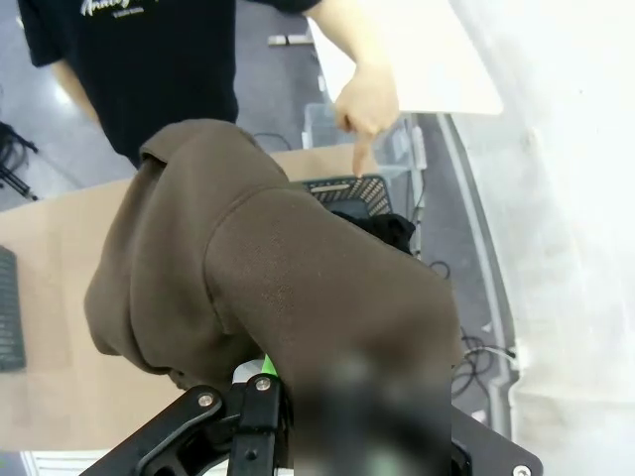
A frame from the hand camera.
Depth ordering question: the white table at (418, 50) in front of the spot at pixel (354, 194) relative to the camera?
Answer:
no
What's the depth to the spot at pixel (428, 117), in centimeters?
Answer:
Roughly 205 cm.
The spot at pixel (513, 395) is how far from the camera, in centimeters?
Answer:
Approximately 164 cm.
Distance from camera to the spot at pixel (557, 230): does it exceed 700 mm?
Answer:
yes
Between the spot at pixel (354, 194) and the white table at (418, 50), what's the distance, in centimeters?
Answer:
Roughly 61 cm in a straight line.
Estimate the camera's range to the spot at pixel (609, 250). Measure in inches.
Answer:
It's about 43 in away.
